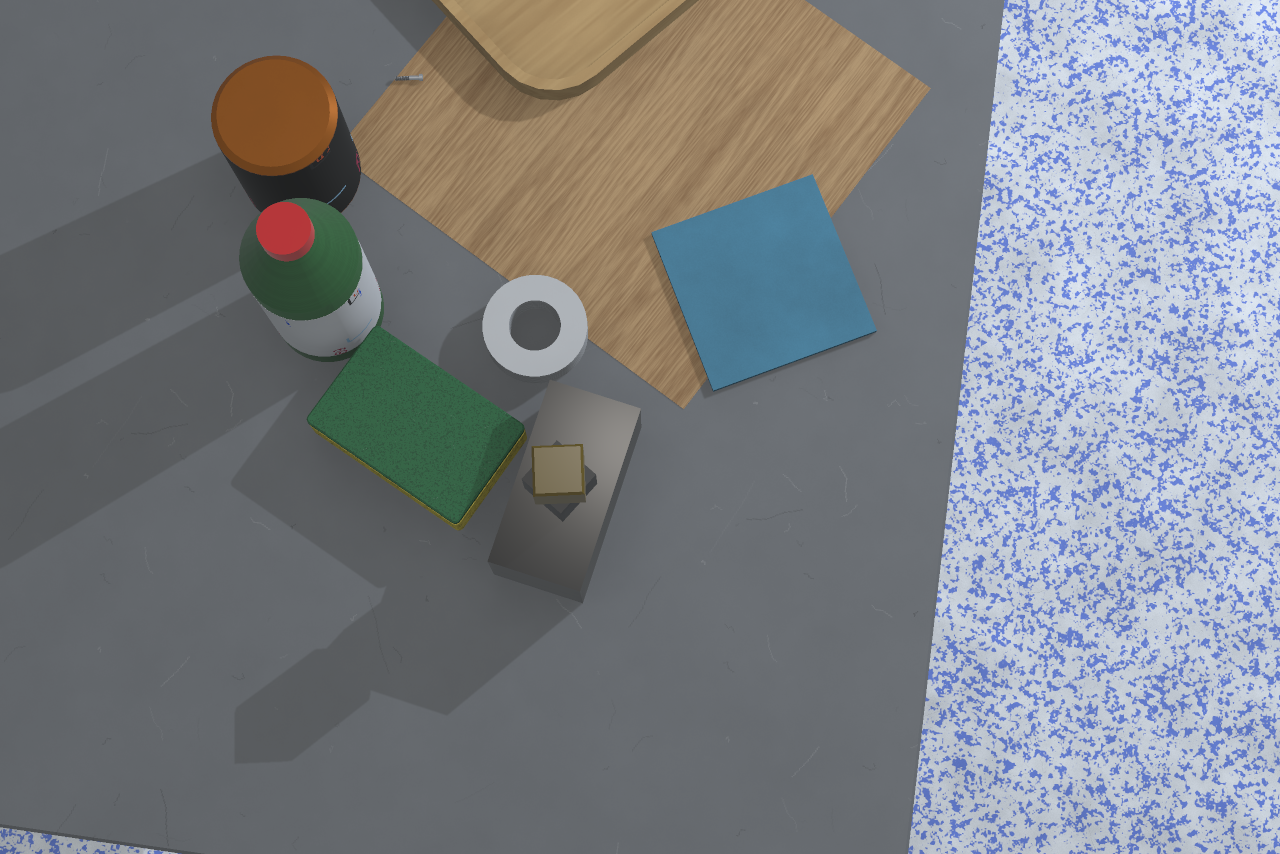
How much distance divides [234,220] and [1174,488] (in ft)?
3.359

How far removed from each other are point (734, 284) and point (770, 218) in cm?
4.9

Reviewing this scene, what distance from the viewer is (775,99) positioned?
1327 mm

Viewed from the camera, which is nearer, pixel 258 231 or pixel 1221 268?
pixel 258 231

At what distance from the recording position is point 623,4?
1.337 metres

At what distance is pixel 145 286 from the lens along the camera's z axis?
1303 millimetres

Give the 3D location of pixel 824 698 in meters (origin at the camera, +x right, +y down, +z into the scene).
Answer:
(0.111, 0.163, 1.249)

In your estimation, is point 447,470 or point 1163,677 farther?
point 1163,677

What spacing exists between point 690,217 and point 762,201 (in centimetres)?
4.6

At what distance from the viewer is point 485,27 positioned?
52.51 inches

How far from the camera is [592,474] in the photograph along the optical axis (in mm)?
1190

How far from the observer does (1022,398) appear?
1987mm

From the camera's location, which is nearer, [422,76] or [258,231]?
[258,231]

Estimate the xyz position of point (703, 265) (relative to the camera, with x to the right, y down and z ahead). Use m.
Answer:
(0.040, -0.101, 1.300)

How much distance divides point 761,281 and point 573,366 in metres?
0.129

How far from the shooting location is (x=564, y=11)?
1.336 m

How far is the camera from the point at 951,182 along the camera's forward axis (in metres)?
1.315
